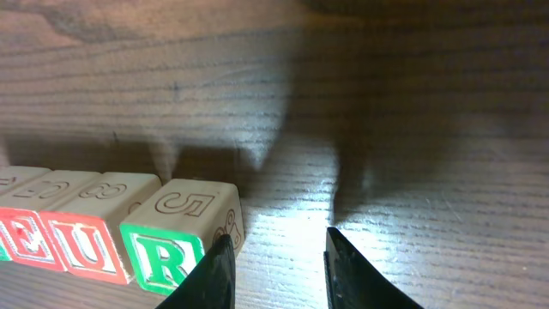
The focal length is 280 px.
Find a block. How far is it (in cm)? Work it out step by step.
Location: (191, 213)
Opposite edges: (130, 260), (237, 198)
Size in pixels = √((237 - 130)² + (260 - 198)²) = 124 px
Physical size ≈ 4.2 cm
Depth = focal length · physical size / size in pixels = 280 · 4.2 / 124 = 9.5 cm
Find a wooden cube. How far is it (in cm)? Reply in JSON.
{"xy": [29, 245], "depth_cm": 10.8}
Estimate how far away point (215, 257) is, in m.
0.08
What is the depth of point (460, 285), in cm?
9.9
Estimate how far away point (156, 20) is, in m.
0.09
